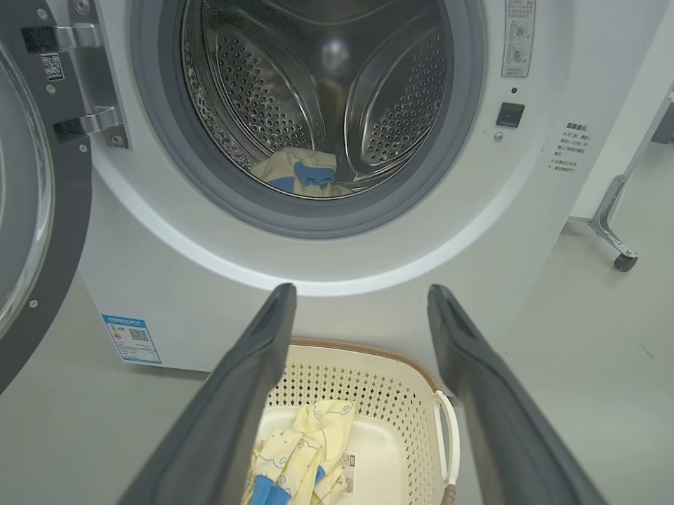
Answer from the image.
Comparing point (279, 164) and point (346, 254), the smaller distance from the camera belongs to point (346, 254).
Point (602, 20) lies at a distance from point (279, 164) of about 432 millimeters.
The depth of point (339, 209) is 416 millimeters.
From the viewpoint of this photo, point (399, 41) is 613 millimeters away.
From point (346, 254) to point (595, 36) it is 328 millimeters.
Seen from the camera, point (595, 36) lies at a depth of 263 millimeters.
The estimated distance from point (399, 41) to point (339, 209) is 406 millimeters.
